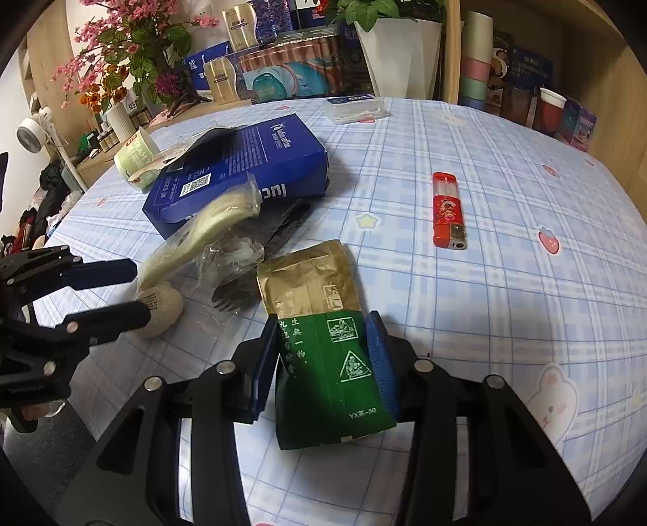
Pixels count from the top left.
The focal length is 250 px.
> Compute the depth of the point at column 282, row 85 in camera coordinates. Reply in plain English.
Estimated at 42.1 centimeters.
> Tell me how far into the scene the point at column 438, row 334 sits, measured from the camera. Reply in plain English.
Roughly 12.0 centimeters.
> Of the point at column 492, row 207 and the point at column 211, row 284, which one is farther from the camera? Reply in plain English.
The point at column 492, row 207 sits farther back.
> Tell me the distance from the viewpoint to the point at column 264, row 68. Reply in plain English.
Roughly 39.9 centimeters from the viewpoint.
> Pick the farther one: the point at column 490, row 183 or the point at column 239, row 178. Reply in plain English.
The point at column 490, row 183 is farther.
